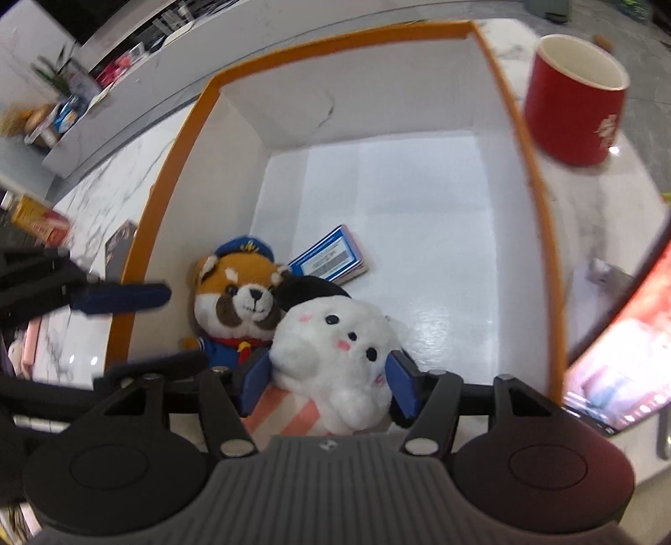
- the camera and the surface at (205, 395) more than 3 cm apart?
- yes
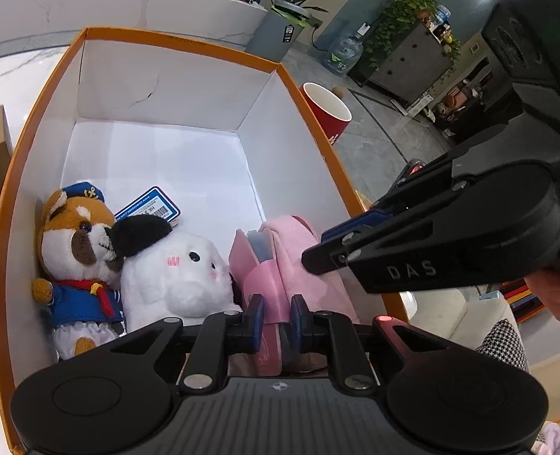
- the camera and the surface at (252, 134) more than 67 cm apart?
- no
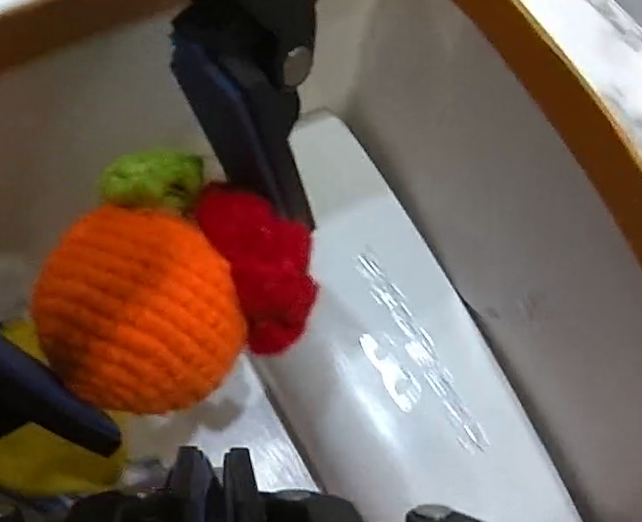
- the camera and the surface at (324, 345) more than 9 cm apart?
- yes
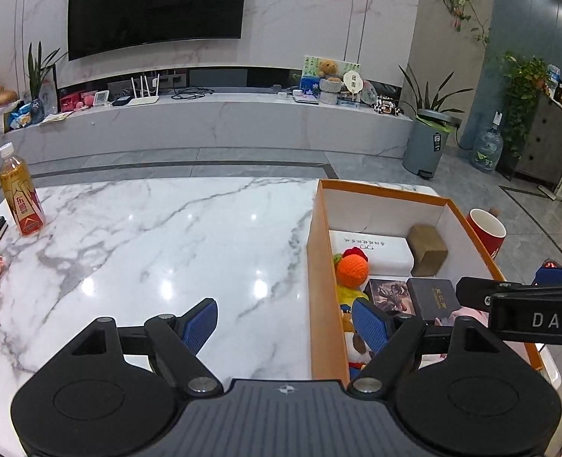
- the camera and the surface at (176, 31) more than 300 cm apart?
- no
